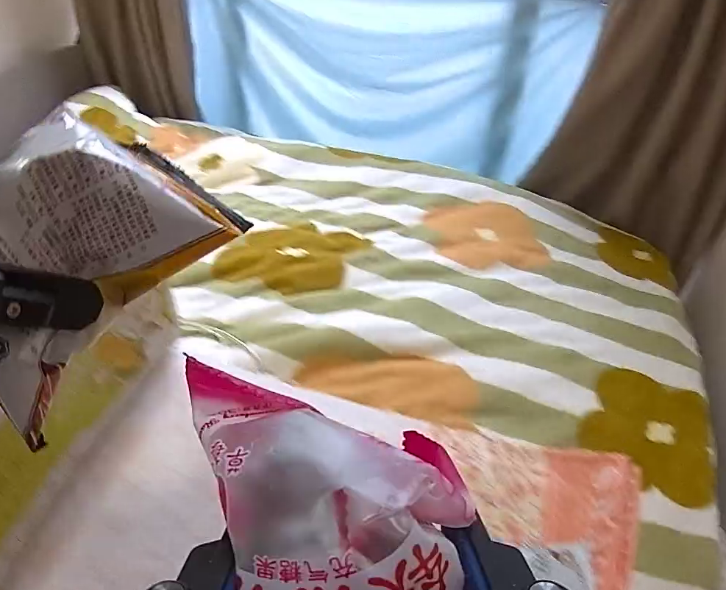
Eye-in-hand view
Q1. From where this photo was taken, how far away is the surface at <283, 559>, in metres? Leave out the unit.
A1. 0.081

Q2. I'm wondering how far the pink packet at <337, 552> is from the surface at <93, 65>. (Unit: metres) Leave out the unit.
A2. 1.823

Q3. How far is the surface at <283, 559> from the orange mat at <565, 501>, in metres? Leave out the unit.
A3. 0.297

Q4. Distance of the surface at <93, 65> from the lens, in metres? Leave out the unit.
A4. 1.303

